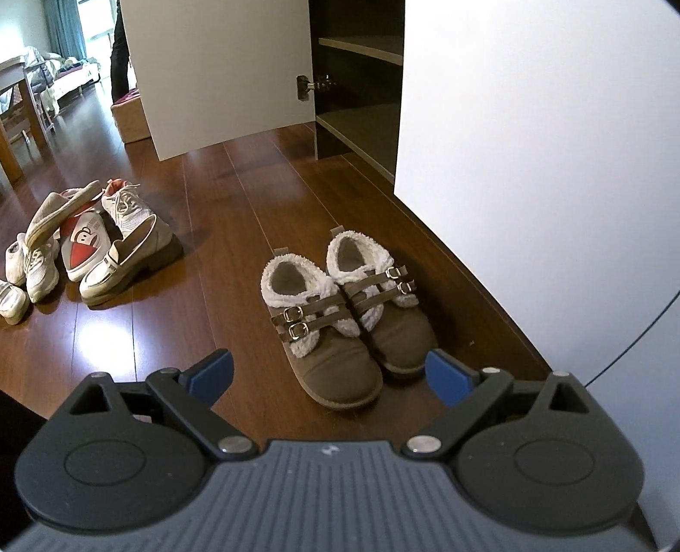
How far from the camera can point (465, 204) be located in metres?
0.353

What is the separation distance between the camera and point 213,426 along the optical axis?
0.203 ft

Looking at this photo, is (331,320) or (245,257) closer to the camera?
(331,320)

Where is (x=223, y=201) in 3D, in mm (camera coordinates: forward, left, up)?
(702, 270, 174)

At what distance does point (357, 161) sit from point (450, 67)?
550 millimetres

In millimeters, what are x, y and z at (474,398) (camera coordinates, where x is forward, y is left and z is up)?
(72, -34, -31)

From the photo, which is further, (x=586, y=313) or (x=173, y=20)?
(x=173, y=20)

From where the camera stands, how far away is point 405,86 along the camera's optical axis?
0.363m

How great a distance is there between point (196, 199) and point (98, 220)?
26.0cm

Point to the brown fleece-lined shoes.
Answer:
[343, 316]

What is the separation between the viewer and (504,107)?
0.799ft

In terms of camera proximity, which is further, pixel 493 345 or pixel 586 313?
pixel 493 345

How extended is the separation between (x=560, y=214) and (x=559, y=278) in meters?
0.062

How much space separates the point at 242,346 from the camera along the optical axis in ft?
1.484

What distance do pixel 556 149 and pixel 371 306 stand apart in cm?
28.2

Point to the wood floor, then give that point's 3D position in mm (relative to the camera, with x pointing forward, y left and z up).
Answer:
(235, 204), at (695, 239, 164)

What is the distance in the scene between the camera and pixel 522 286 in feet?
1.009

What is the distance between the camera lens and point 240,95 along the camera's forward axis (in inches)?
24.19

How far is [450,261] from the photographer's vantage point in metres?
0.567
